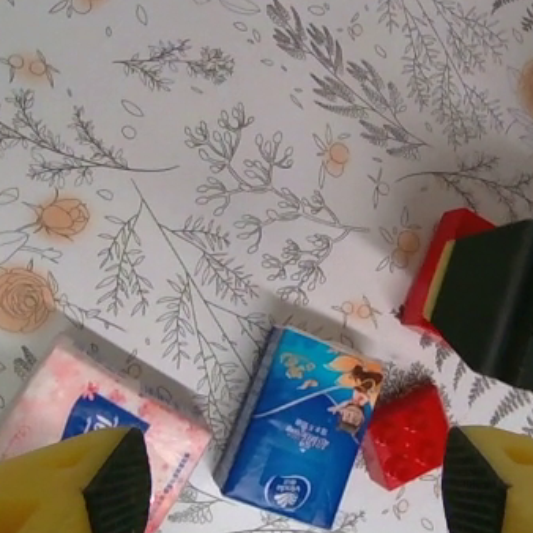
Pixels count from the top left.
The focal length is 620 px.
Does nudging the small red brick at column 409, row 431 on its left side, as the camera sees it, move it farther or closer, relative to the blue packet at column 300, row 426? Return JSON. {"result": "farther"}
To close the gap between the small red brick at column 409, row 431 and the blue packet at column 300, row 426 by moving only the small red brick at column 409, row 431, which way should the arm slide it in the image, right or left? Return JSON. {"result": "left"}
